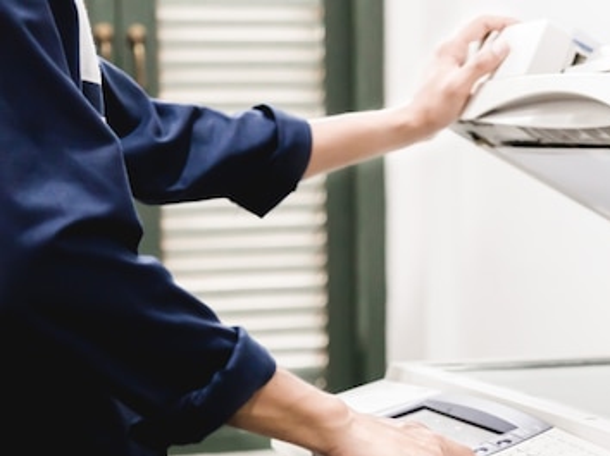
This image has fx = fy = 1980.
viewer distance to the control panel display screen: 1.95 m
